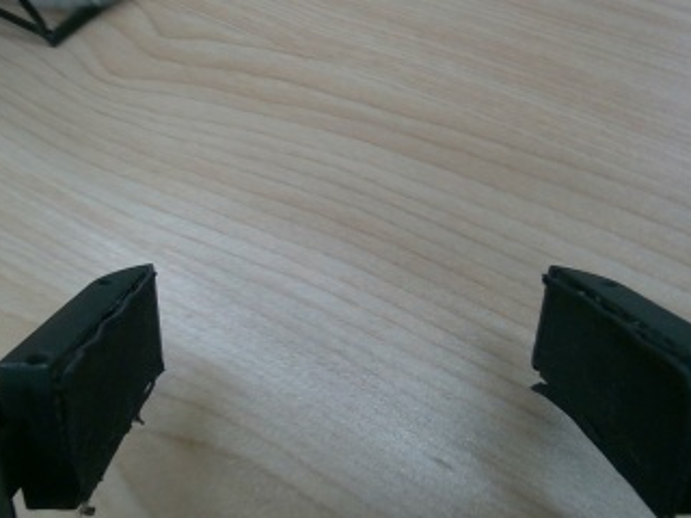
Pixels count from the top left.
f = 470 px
Need the closer of the spot at x=640, y=78 and the spot at x=668, y=219 to the camera. The spot at x=668, y=219.
Need the closer of the spot at x=614, y=147 and the spot at x=575, y=497 to the camera. The spot at x=575, y=497.
Need the closer of the spot at x=689, y=486 and the spot at x=545, y=419 to the camera. The spot at x=689, y=486.
Estimate how far the spot at x=614, y=147 lies from the spot at x=640, y=78 in the physical scene. A rough figure will do. Approximately 33 millimeters.
How far does the camera sit from the spot at x=651, y=344? A rough figure will do. Approximately 69 millimeters.
What's the 3D distance the spot at x=689, y=486 to the spot at x=575, y=497? A rough figure will do. Approximately 42 millimeters.
